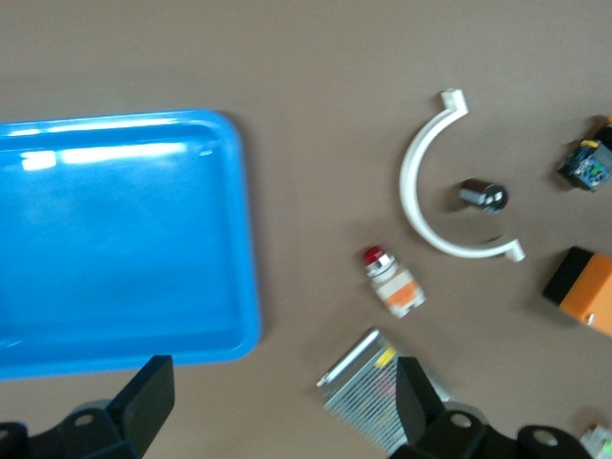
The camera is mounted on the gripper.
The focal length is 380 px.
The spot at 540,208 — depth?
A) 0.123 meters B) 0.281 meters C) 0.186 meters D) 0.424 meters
D
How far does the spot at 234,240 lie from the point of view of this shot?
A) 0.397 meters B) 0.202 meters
A
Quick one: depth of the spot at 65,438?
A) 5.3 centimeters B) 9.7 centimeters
B
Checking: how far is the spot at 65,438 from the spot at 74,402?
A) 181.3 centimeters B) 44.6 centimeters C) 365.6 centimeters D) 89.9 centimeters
B
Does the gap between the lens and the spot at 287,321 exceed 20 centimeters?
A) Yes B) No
A
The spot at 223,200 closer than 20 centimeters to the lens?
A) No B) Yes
A
